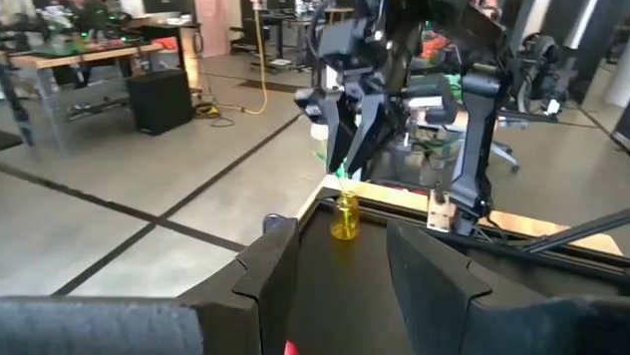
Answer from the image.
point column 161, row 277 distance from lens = 1.75 m
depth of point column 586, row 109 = 4.60 m
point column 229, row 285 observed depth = 0.06 m
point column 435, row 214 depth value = 0.82 m
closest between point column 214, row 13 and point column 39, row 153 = point column 39, row 153
